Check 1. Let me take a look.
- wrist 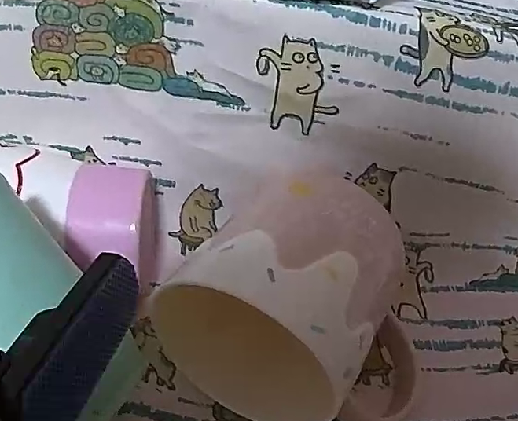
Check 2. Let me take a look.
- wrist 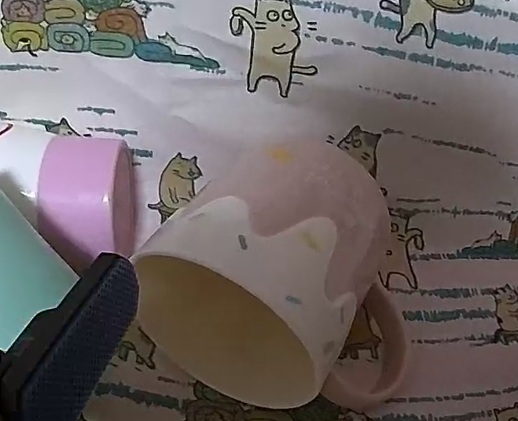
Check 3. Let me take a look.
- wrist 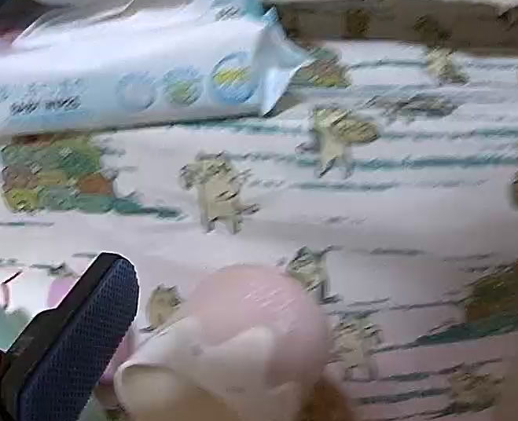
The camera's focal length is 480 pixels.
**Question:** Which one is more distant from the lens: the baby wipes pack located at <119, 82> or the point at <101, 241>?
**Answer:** The point at <101, 241>.

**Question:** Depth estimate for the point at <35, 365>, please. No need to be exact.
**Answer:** 77 millimetres.

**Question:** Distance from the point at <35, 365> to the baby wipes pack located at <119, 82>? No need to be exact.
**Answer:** 181 millimetres.

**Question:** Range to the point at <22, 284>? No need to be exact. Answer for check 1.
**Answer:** 141 millimetres.

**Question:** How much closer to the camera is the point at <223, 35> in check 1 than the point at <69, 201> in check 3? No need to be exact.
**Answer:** 65 millimetres.

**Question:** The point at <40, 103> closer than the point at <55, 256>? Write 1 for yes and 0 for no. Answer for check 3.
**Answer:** 1

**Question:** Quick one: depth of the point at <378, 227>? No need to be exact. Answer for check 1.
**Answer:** 199 millimetres.

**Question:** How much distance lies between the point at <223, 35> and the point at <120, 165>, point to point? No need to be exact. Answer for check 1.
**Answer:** 94 millimetres.

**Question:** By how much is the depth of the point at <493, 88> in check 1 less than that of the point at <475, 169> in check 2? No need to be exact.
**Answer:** 34 millimetres.

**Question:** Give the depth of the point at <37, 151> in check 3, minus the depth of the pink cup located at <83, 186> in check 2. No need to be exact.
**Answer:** 57 millimetres.

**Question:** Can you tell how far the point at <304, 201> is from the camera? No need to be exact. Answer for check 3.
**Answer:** 275 millimetres.

